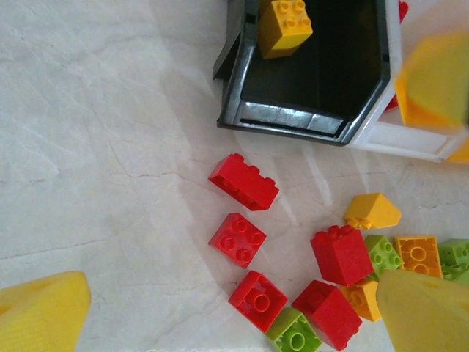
Operator: What planar nudge makes the fingers point straight at the yellow brick at 285,27?
Robot: The move is 4.5 cm right and 8.0 cm up.
Operator: How far past the fingertips, in the pointing direction, is the yellow brick at 285,27?
Robot: Something like 19.8 cm.
